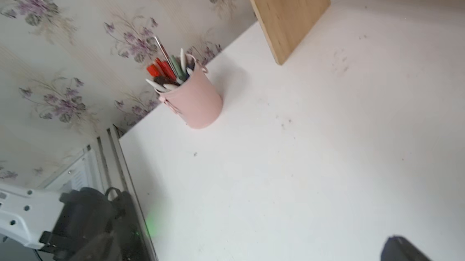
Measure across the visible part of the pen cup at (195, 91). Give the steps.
True size ≈ 8.6 cm
Edge pixels: (177, 113), (208, 78)
Size in pixels = √((208 - 177)² + (113 - 78)²) = 47 px
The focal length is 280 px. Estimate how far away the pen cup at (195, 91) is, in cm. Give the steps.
Depth = focal length × true size / size in pixels = 280 × 8.6 / 47 = 51.2 cm
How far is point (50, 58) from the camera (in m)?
0.57
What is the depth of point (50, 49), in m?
0.57
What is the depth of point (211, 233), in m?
0.43
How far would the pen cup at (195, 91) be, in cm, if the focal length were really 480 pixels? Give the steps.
Depth = focal length × true size / size in pixels = 480 × 8.6 / 47 = 87.8 cm
